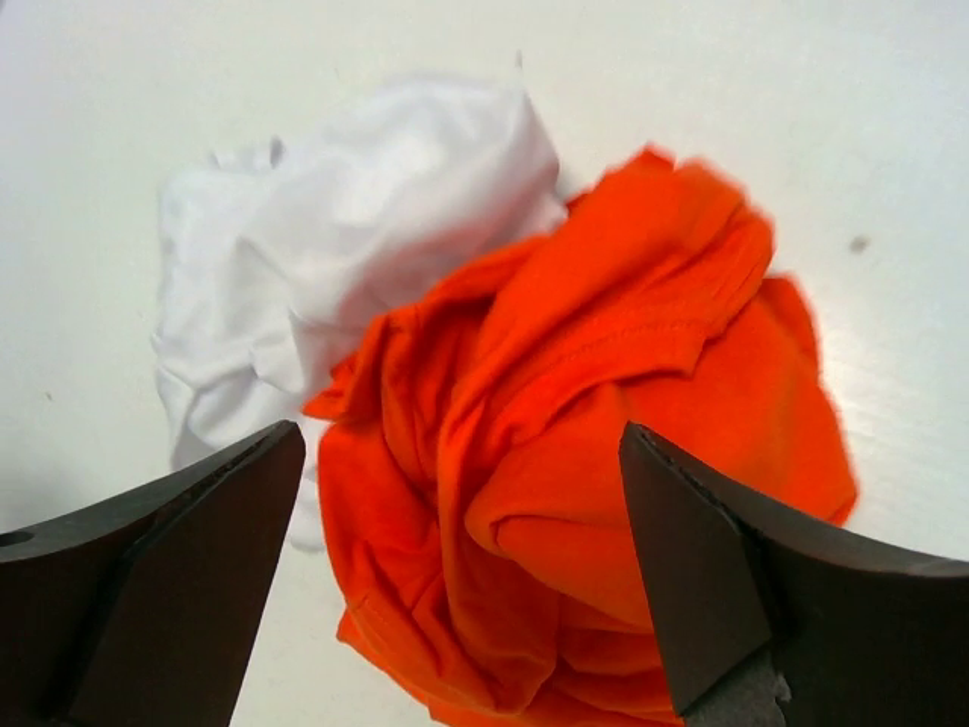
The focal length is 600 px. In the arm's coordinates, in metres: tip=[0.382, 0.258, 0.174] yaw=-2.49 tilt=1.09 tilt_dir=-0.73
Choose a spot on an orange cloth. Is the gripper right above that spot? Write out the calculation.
Orange cloth: at (479, 538)
Where the gripper would land: (533, 448)
Offset right in the image ≈ -0.020 m
Offset up in the image ≈ -0.033 m
Image right, in the arm's axes = (cos(yaw), sin(yaw)) = (cos(-2.49), sin(-2.49)) = (-0.795, -0.606)
Image up, in the arm's axes = (-sin(yaw), cos(yaw)) = (0.606, -0.795)
Move = offset right · image right + offset up · image up = -0.020 · (-0.795, -0.606) + (-0.033) · (0.606, -0.795) = (-0.004, 0.038) m
New position = tip + move = (0.382, 0.258) + (-0.004, 0.038) = (0.378, 0.296) m
Length of the move = √((-0.004)² + 0.038²) = 0.038 m
Lined up (within 0.02 m)? 0.038 ≥ 0.02, so no
